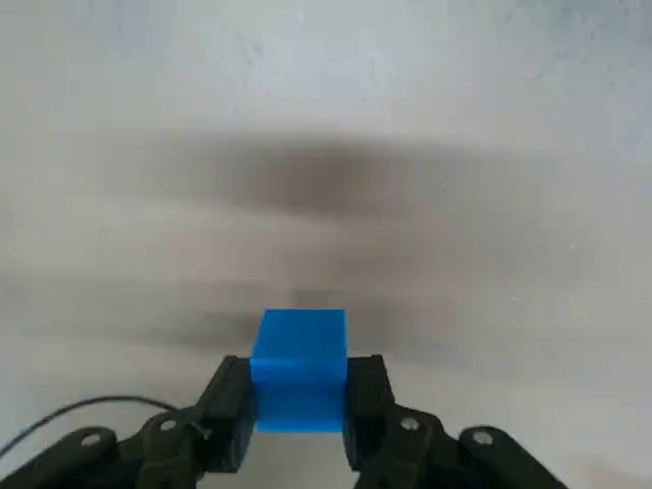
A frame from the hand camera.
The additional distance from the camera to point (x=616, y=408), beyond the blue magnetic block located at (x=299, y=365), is 11.1 centimetres.
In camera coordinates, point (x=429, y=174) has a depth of 18.3 centimetres.
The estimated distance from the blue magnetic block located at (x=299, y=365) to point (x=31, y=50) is 17.1 centimetres.
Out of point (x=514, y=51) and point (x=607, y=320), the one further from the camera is point (x=607, y=320).
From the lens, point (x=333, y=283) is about 20.2 centimetres away.
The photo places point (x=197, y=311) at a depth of 20.7 centimetres.
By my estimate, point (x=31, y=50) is 16.3 centimetres from the camera.
